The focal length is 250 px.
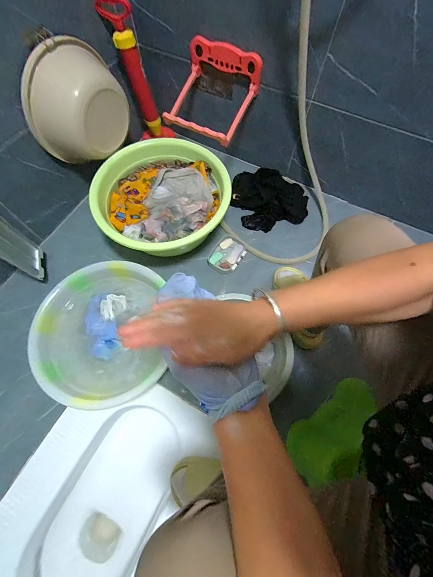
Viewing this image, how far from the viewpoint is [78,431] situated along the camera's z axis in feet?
2.325

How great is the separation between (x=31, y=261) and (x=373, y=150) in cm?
106.5

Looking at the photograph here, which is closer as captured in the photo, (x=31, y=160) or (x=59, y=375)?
(x=59, y=375)

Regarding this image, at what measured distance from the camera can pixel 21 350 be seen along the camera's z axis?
712 millimetres

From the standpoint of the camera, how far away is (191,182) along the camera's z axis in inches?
30.30

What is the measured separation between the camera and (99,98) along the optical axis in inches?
26.58

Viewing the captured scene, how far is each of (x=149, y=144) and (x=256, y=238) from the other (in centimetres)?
45.3

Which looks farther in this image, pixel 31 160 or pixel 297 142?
pixel 297 142

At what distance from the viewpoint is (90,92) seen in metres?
0.657

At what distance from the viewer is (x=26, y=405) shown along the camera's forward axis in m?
0.686

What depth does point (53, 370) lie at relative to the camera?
0.611 metres

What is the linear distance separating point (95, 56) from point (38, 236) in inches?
21.38

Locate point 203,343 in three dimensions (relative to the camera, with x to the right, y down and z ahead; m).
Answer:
(-0.013, 0.053, 0.248)

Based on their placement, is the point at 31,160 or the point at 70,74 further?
the point at 31,160

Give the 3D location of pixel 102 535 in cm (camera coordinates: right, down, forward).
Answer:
(-30.9, 66.7, 71.5)

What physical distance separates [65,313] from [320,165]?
3.043ft

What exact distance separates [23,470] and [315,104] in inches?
48.97

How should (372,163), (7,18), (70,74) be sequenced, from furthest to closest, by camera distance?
(372,163) > (70,74) > (7,18)

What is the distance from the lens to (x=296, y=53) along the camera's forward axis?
612 mm

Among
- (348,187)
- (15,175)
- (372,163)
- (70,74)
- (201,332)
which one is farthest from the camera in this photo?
(348,187)

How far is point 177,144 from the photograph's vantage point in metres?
0.778

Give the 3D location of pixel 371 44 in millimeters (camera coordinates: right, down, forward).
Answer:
(337, -532, 524)

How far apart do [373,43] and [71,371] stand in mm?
1008
